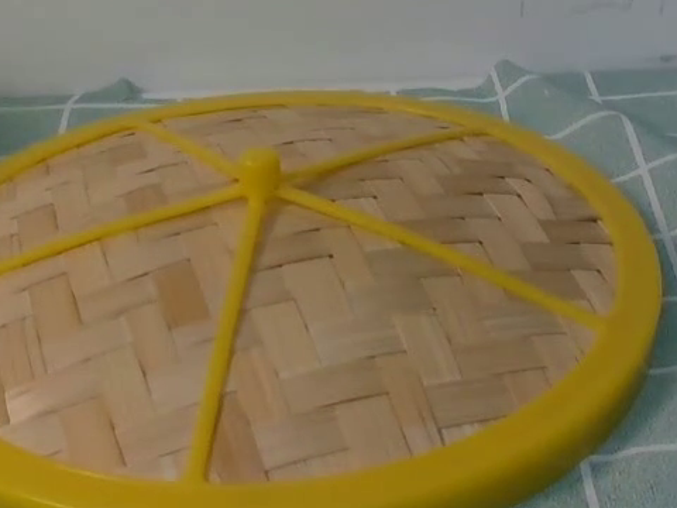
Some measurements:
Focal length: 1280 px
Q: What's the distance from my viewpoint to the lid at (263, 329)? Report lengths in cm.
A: Approx. 37.1 centimeters
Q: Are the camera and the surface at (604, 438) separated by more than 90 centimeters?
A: No
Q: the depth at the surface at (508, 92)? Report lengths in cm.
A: Approx. 55.0 centimeters
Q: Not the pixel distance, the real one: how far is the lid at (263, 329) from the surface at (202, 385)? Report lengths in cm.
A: Approx. 2.6 centimeters
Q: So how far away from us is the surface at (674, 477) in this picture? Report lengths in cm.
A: Approx. 34.9 centimeters
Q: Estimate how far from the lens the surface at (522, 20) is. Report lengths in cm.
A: Approx. 56.4 centimeters
